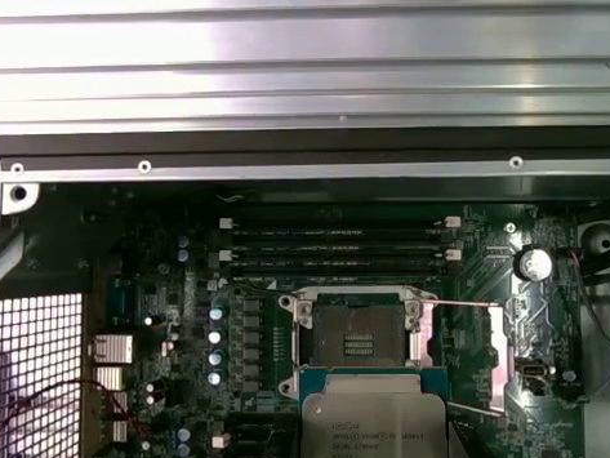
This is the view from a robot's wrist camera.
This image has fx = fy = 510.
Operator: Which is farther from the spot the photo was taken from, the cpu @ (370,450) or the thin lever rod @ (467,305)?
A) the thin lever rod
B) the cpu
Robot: A)
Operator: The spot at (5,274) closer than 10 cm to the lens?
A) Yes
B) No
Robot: B)
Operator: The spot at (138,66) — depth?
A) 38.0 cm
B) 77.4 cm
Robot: A)
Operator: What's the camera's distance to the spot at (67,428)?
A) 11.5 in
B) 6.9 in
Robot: A)
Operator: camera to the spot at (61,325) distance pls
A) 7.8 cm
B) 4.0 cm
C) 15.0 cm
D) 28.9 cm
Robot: D)
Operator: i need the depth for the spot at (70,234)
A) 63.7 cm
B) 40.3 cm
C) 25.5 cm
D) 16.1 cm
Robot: C)
